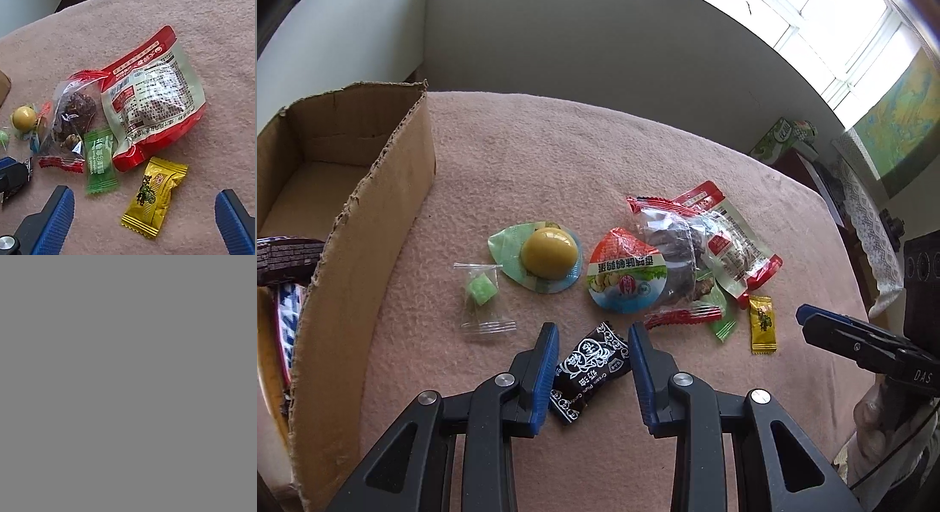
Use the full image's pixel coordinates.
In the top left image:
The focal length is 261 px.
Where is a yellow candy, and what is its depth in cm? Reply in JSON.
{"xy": [155, 198], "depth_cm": 14.4}
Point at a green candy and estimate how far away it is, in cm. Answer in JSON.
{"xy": [100, 166], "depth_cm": 17.8}
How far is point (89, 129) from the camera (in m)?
0.203
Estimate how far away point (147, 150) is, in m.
0.164
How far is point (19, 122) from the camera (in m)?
0.238
